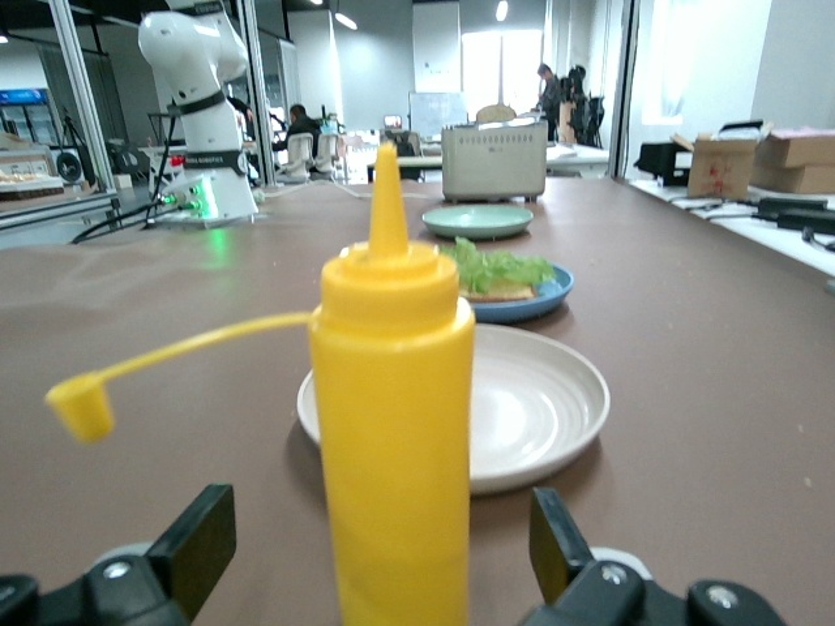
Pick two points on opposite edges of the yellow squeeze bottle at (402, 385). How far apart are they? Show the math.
Real size ≈ 4.3 cm
Edge pixels: (315, 385), (470, 385)
Size in the image = 470 − 315 = 155 px
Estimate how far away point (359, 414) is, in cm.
13.1
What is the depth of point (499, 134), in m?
1.186
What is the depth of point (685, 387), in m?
0.366
